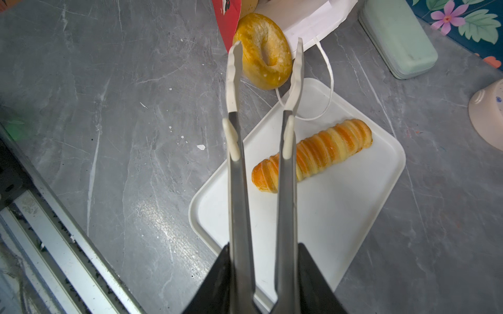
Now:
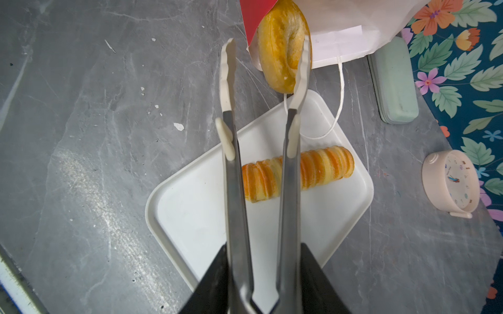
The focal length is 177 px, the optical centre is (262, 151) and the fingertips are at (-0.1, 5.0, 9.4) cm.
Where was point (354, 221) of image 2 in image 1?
[387, 191]
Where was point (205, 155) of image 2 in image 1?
[224, 162]
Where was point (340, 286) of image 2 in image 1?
[392, 262]
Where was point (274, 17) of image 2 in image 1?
[240, 33]
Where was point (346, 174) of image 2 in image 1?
[365, 144]
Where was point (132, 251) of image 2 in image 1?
[187, 252]
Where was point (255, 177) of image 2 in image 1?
[269, 169]
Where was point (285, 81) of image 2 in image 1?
[266, 78]
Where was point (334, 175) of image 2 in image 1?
[349, 147]
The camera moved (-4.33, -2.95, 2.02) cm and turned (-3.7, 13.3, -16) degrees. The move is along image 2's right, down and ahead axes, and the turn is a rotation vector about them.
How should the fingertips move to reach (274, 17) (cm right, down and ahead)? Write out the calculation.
Same point in image 1: (240, 33)
Lens distortion: small
Without the rotation = (240, 33) rotated by (3.7, -13.3, 16) degrees = (234, 3)
Shift in x = 234 - 274 = -40 px
Pixels from centre = 234 - 262 = -28 px
Depth = (focal length * move right - pixels from centre * move ahead) / shift = (177 * (-4.33) - (-28) * 2.02) / (-40) = (-766.41 - (-56.56)) / (-40) = -709.85 / (-40) = 17.7 cm
Right of the camera ≈ 1.1 cm
Down from the camera ≈ -12.6 cm
From the fingertips = (right, down, depth) - fingertips = (1.1, -12.6, 17.7) - (-0.1, 5.0, 9.4) = (1.2, -17.6, 8.3) cm
Between the fingers? no
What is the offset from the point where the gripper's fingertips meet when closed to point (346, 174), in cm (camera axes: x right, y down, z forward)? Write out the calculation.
Same point in image 1: (365, 144)
Lens distortion: small
Without the rotation = (365, 144) rotated by (3.7, -13.3, 16) degrees = (316, 154)
Shift in x = 316 - 346 = -30 px
Pixels from centre = 316 - 262 = 54 px
Depth = (focal length * move right - pixels from centre * move ahead) / shift = (177 * (-4.33) - 54 * 2.02) / (-30) = (-766.41 - 109.08) / (-30) = -875.49 / (-30) = 29.2 cm
Right of the camera ≈ 13.7 cm
Down from the camera ≈ 3.6 cm
From the fingertips = (right, down, depth) - fingertips = (13.7, 3.6, 29.2) - (-0.1, 5.0, 9.4) = (13.8, -1.4, 19.8) cm
Between the fingers? no
